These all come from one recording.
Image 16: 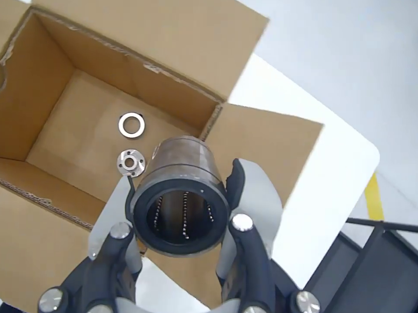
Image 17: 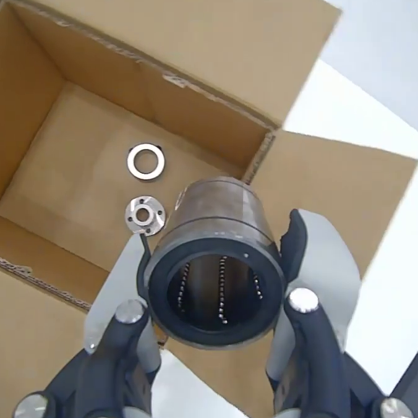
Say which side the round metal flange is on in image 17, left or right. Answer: left
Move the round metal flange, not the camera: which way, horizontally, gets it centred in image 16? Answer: right
